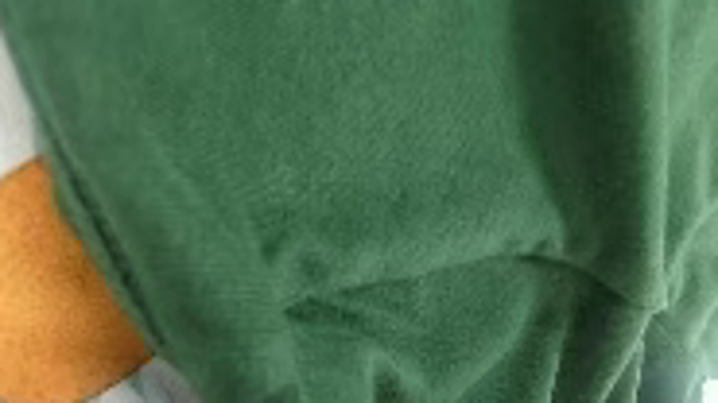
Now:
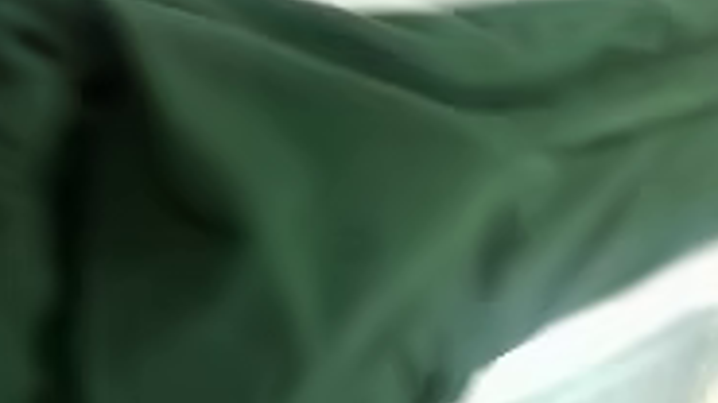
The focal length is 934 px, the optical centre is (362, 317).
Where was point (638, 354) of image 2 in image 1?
out of view
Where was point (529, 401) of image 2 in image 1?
out of view
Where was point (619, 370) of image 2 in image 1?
out of view
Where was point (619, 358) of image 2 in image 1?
out of view
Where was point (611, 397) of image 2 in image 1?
out of view
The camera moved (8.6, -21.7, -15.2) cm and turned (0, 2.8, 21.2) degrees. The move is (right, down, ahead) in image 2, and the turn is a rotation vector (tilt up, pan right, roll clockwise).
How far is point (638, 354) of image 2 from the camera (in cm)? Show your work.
Same point in image 1: out of view, so can't triangulate
Estimated depth ≈ 57.2 cm
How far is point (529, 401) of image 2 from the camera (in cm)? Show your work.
Same point in image 1: out of view, so can't triangulate
Estimated depth ≈ 46.5 cm
